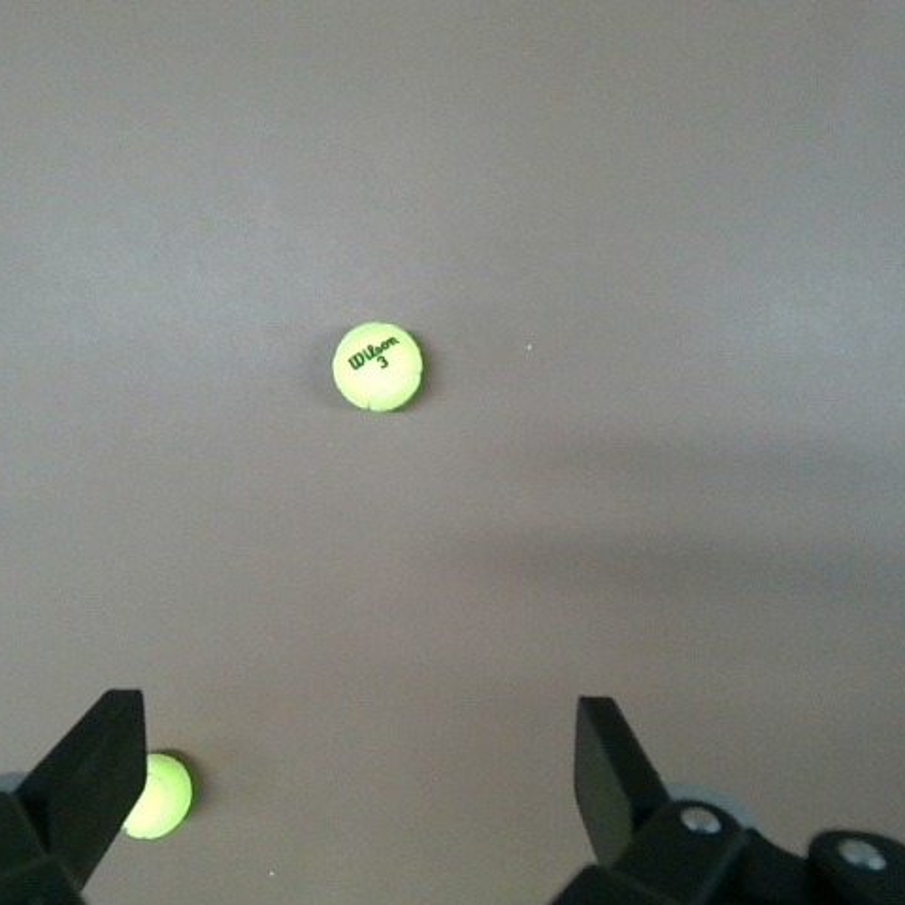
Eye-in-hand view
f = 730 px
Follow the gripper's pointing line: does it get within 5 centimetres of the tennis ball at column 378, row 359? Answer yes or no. no
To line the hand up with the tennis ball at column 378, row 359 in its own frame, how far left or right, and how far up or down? left 1.2 centimetres; up 10.4 centimetres
